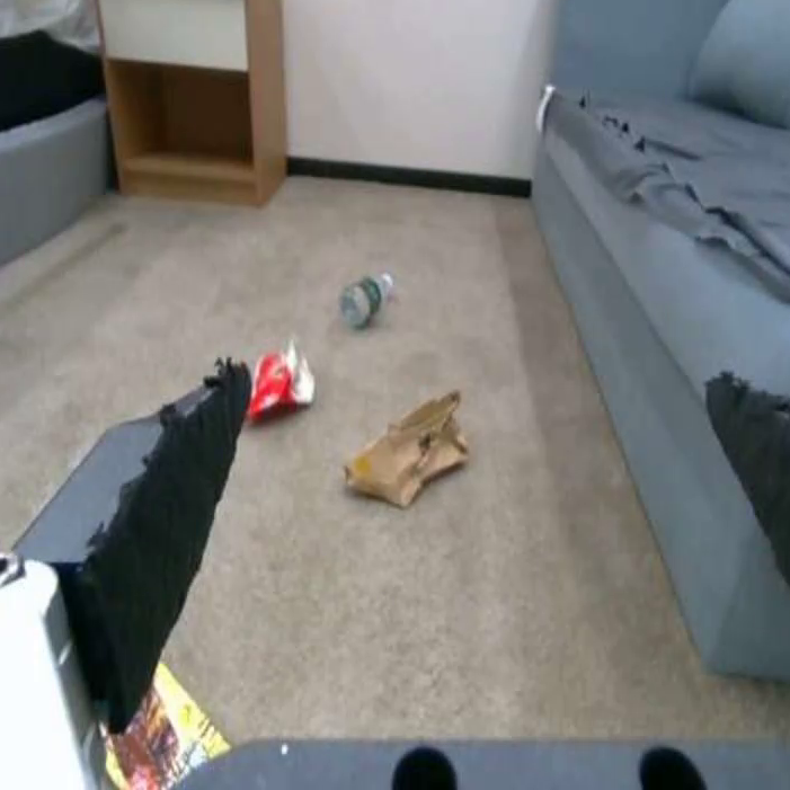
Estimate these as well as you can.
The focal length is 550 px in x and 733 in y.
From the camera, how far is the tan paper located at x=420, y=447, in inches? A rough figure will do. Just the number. 30
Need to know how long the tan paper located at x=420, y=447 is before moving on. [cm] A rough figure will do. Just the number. 16
